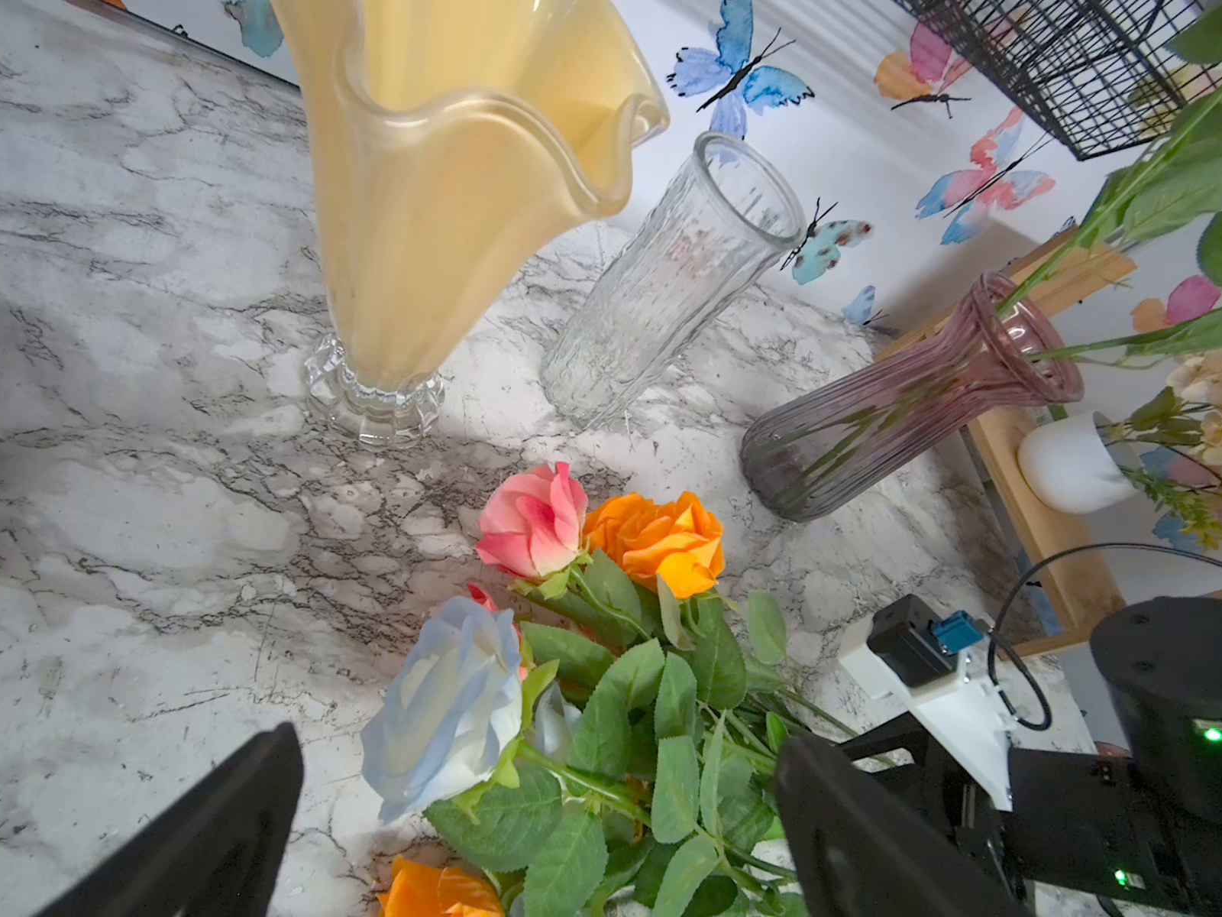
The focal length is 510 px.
If a tool sweeps the pale blue-white rose seen at (450, 717) leftward in the camera image, does the pale blue-white rose seen at (450, 717) get closer to the purple vase seen at (827, 444)?
[A] no
[B] yes
A
Flicking between left and right images of a stereo camera here, which would appear to jump more: the pink rose seen at (531, 520) or the pale blue-white rose seen at (450, 717)?
[A] the pale blue-white rose
[B] the pink rose
A
Cropping in from just one edge, from which edge, bottom or top, would the purple vase seen at (827, 444) survive longer than the pale blue-white rose seen at (450, 717)?
[A] top
[B] bottom
B
Discarding the one that sits lower in the picture, which of the orange rose seen at (664, 542) or the pale blue-white rose seen at (450, 717) is kept?
[A] the orange rose
[B] the pale blue-white rose
A
If the photo is rotated 180 degrees, on which side of the orange rose seen at (664, 542) does the pale blue-white rose seen at (450, 717) appear, right or left?
[A] right
[B] left
A
Reading the picture like a line of English text, which of the yellow ruffled vase seen at (480, 109) or the purple vase seen at (827, 444) would you reach last?
[A] the purple vase
[B] the yellow ruffled vase
A
